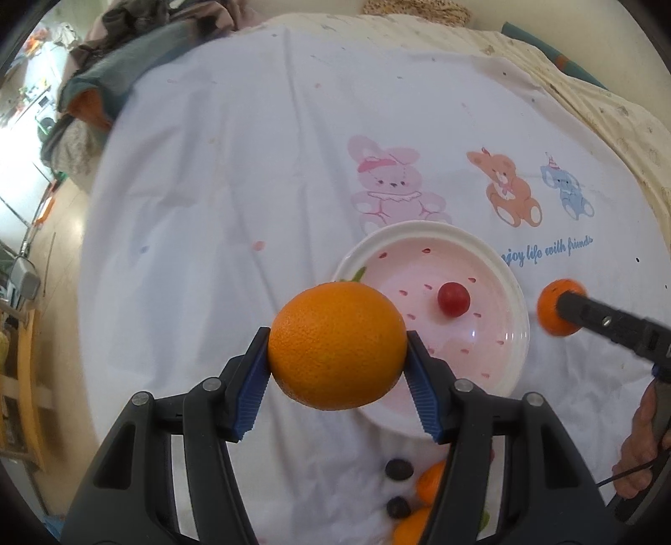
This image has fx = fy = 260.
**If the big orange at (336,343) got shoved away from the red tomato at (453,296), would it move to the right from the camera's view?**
no

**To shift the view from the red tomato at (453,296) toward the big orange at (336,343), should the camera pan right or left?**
left

